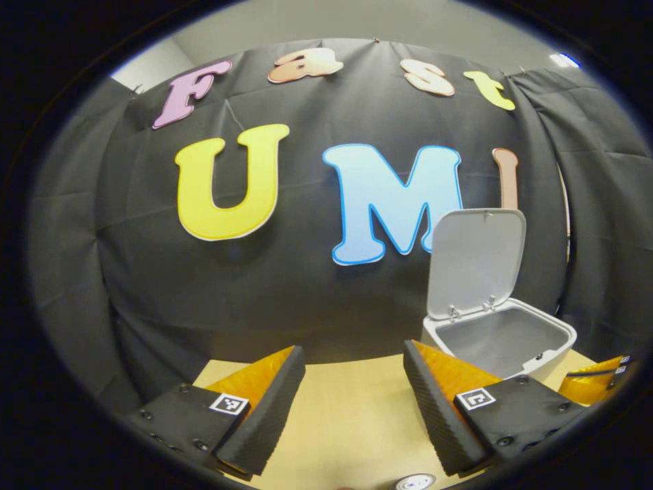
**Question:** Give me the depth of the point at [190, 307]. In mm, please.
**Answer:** 527 mm

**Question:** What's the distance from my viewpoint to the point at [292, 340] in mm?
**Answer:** 563 mm

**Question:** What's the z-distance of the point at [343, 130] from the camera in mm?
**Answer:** 487 mm

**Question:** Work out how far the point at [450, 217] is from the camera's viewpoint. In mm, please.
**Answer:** 272 mm

